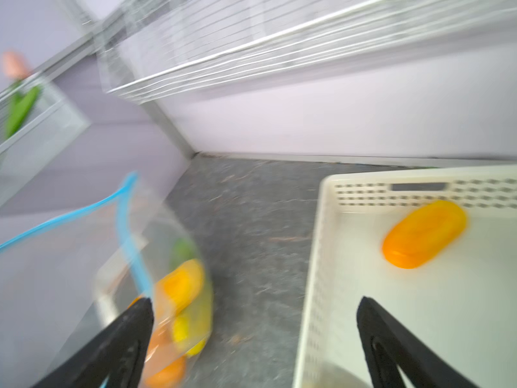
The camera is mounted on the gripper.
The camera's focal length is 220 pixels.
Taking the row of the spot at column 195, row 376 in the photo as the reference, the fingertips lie above it.
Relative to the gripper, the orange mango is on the right.
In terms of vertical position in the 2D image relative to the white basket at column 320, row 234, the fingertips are further down.
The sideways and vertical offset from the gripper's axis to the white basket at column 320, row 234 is 3.8 in right and 4.2 in down.
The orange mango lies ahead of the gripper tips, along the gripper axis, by 6.4 in.
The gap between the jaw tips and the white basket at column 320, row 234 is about 9.4 in.
